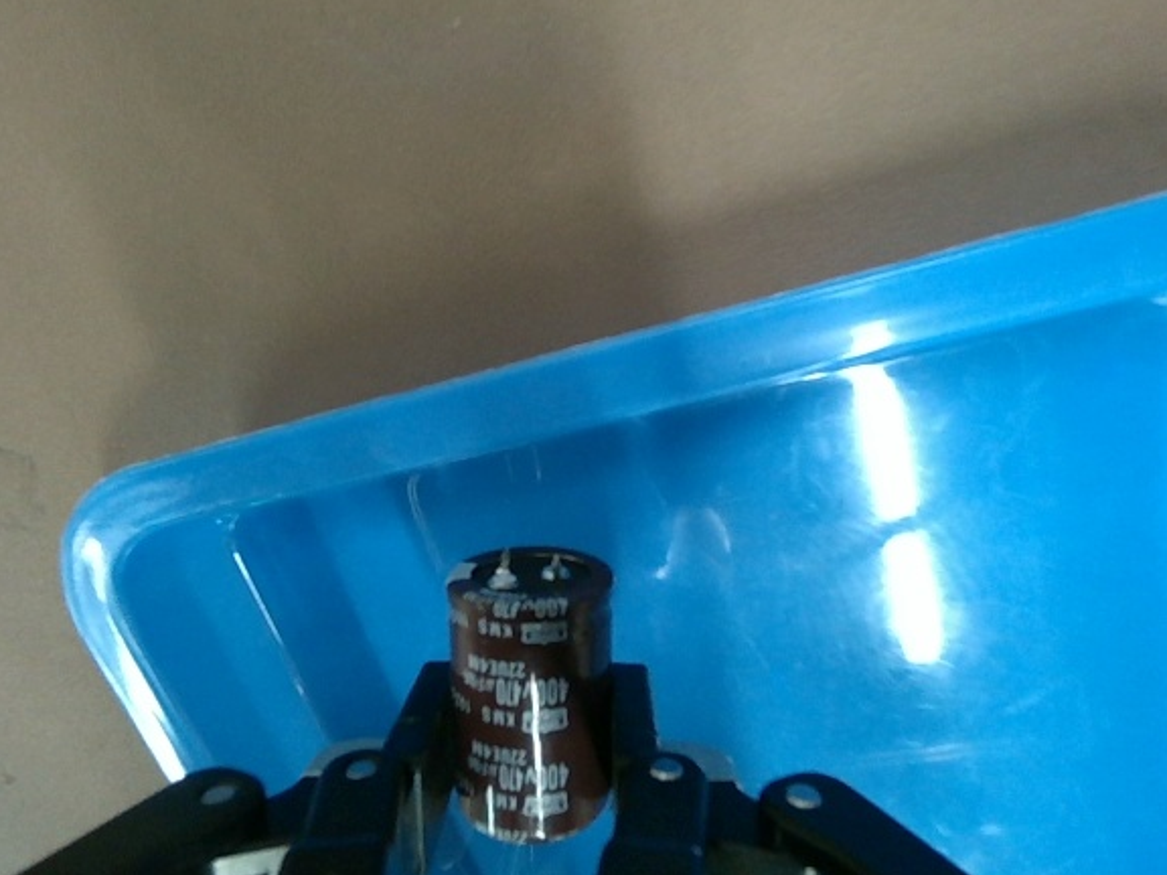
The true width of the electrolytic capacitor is 26 millimeters.
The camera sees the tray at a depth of 164 millimeters.
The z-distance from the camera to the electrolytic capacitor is 129 millimeters.
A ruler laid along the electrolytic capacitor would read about 50 millimeters.
